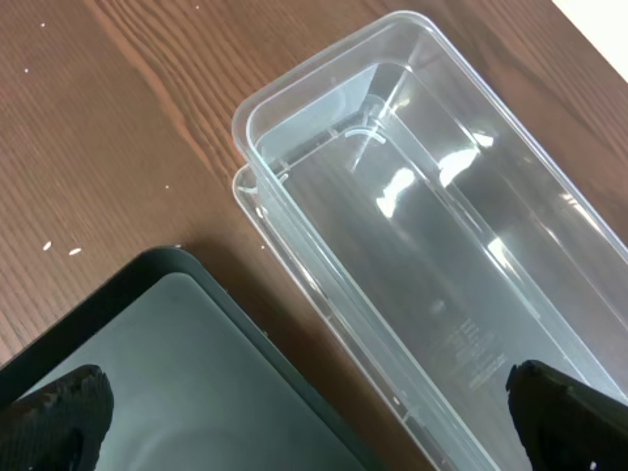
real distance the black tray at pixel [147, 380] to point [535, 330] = 10.8 in
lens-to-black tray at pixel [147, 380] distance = 10.6 in
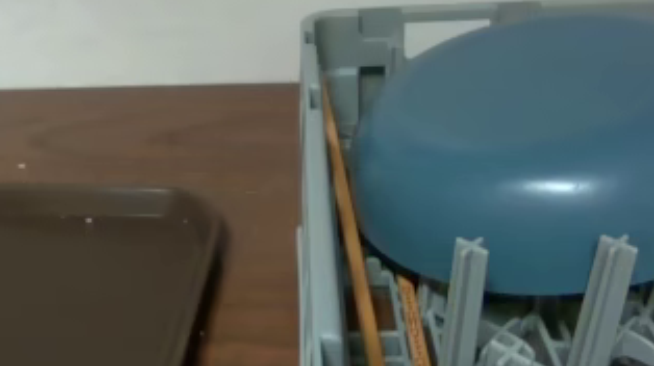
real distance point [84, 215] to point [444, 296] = 9.3 in
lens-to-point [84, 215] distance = 16.9 in
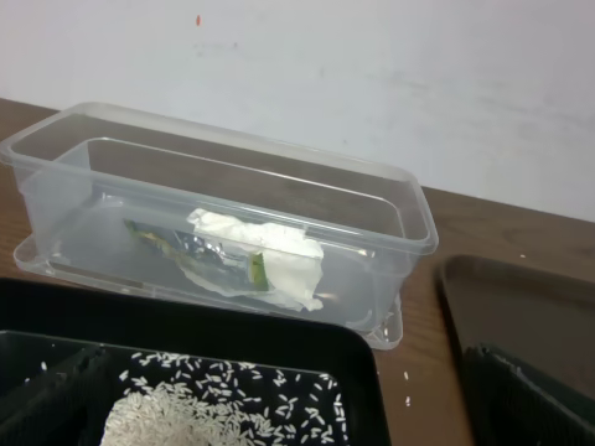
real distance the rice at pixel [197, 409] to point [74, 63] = 21.3 in
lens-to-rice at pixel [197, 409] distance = 9.8 in
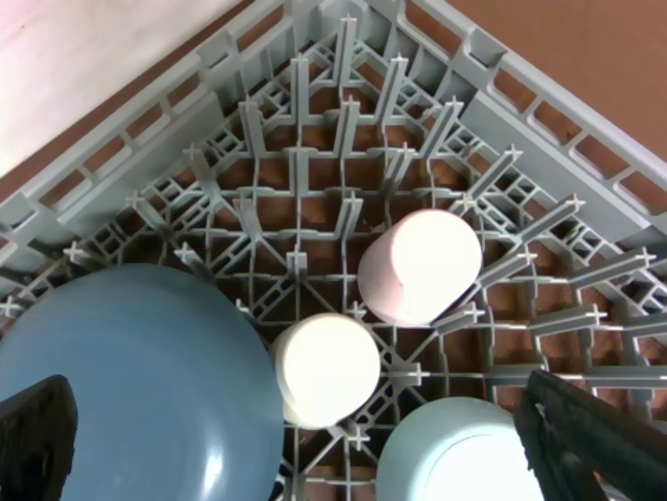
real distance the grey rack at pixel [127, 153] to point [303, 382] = 8.8 in
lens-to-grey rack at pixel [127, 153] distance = 13.3 in
